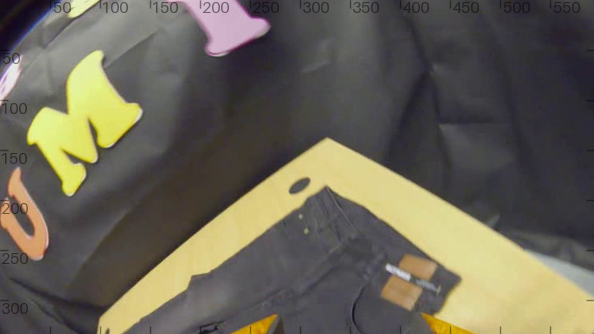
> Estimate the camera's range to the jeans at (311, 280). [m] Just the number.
0.305
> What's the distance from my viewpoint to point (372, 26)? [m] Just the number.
0.552
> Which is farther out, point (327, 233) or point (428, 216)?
point (327, 233)
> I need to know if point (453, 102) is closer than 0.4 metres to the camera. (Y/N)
N
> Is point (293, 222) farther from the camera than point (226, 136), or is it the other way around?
point (226, 136)
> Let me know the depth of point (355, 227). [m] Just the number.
0.344
